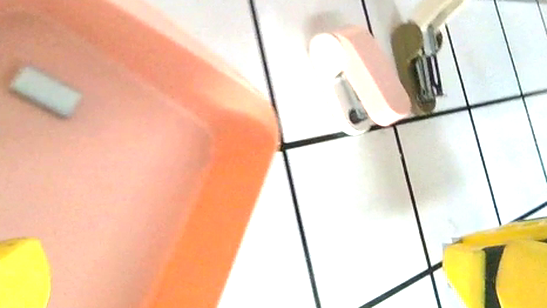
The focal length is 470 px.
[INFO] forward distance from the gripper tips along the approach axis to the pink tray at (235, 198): 3.6 in
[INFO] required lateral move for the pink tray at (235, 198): Left
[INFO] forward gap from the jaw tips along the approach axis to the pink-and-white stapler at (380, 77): 6.8 in
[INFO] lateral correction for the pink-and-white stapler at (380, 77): Right
